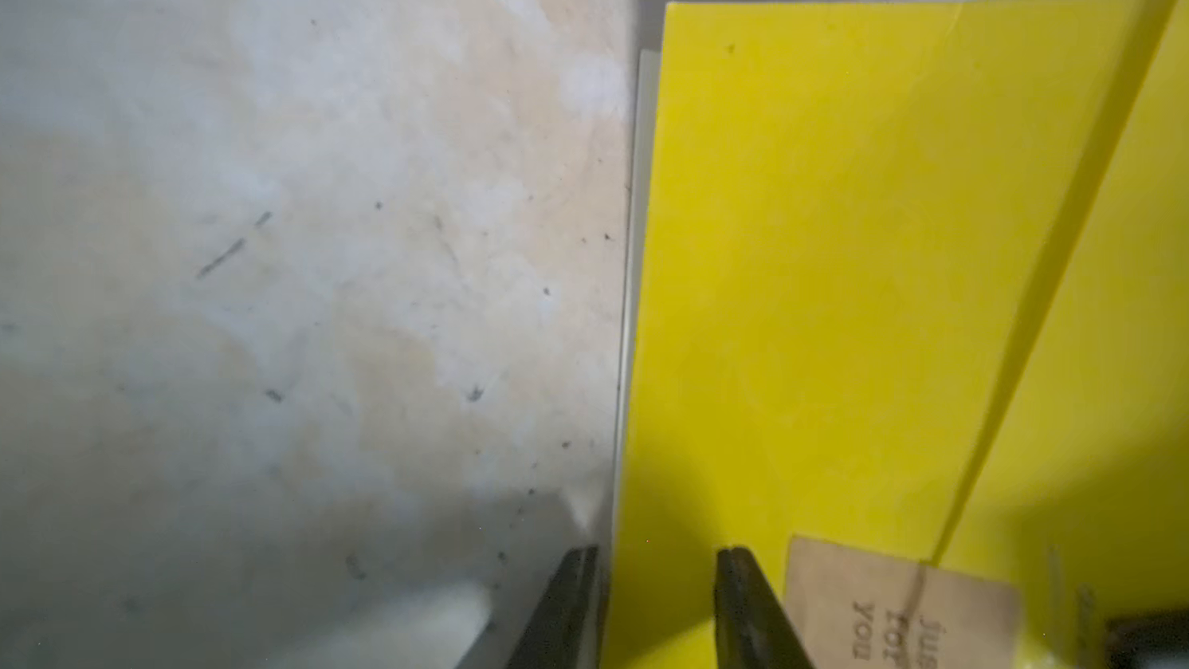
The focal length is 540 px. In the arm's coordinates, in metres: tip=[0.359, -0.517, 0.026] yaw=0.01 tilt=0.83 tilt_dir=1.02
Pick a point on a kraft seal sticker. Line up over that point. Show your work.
Kraft seal sticker: at (902, 637)
Spot straight below the gripper: (668, 573)
Error right in the image ≈ 0.027 m
Error up in the image ≈ -0.005 m
Image right, in the arm's axes = (cos(yaw), sin(yaw)) = (cos(0.01), sin(0.01)) = (1.000, 0.010)
Image up, in the arm's axes = (-sin(yaw), cos(yaw)) = (-0.010, 1.000)
Move = error right × image right + error up × image up = 0.027 × (1.000, 0.010) + (-0.005) × (-0.010, 1.000) = (0.027, -0.005) m
Target = tip + move = (0.359, -0.517) + (0.027, -0.005) = (0.386, -0.522) m
Distance to move = √(0.027² + (-0.005)²) = 0.027 m
Already lined up (within 0.02 m)? 0.027 ≥ 0.02, so no
